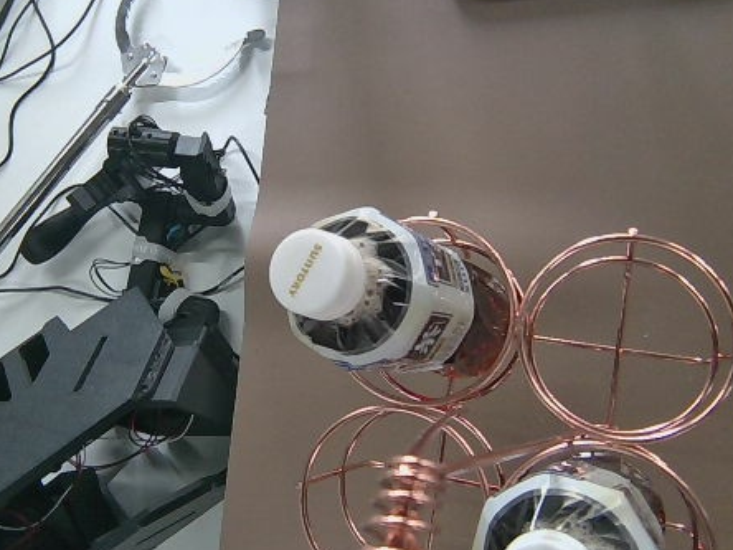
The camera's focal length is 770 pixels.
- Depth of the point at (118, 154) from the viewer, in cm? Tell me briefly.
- The depth is 62.3 centimeters.
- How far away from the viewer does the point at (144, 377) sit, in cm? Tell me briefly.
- 55.9 centimeters or so.
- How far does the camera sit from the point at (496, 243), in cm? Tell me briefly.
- It's roughly 54.9 centimeters from the lens.
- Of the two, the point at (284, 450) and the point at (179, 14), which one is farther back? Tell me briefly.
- Probably the point at (179, 14).
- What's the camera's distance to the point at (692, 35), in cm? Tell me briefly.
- Depth: 53.7 centimeters.
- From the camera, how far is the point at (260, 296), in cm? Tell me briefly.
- It's about 58.5 centimeters away.
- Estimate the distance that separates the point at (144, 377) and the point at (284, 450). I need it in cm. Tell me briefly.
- It's about 11.7 centimeters.
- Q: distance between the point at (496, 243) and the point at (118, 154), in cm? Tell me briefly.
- Around 31.5 centimeters.
